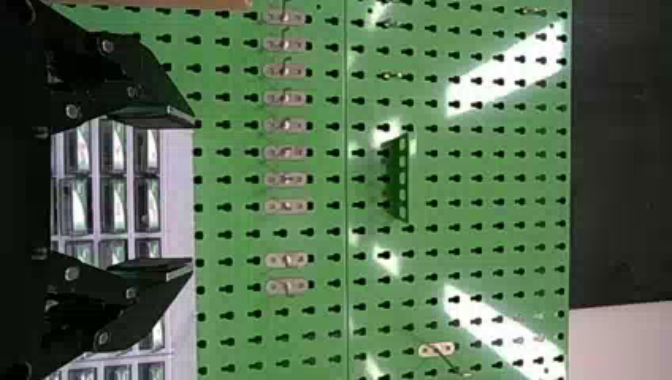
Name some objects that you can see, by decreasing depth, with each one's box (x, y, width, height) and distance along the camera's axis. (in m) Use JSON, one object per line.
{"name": "green metal bracket", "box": [382, 133, 28, 90], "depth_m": 0.716}
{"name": "metal pegboard hook", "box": [279, 117, 13, 14], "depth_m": 0.699}

